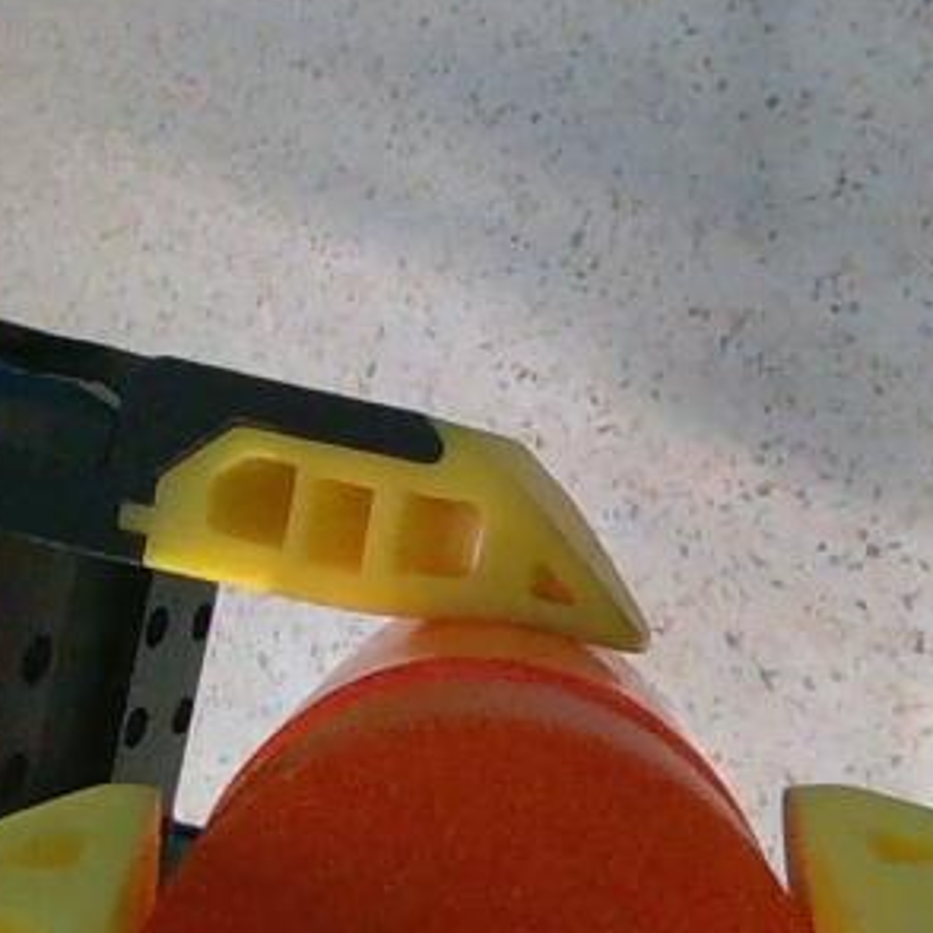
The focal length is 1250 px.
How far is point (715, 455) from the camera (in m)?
0.29
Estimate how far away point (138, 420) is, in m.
0.15
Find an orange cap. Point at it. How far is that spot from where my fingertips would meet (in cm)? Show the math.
Where the fingertips would meet: pixel (483, 851), depth ~ 9.3 cm
Orange cap: pixel (477, 902), depth ~ 7.8 cm
Forward = object depth - fingertip depth = 7.8 - 9.3 = -1.5 cm
Right of the fingertips ~ -0.1 cm
Down from the fingertips ~ -0.2 cm
Total distance = sqrt(forward**2 + right**2 + down**2) = sqrt((-1.5)**2 + (-0.1)**2 + (-0.2)**2) = 1.5 cm
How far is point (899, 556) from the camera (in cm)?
25.9
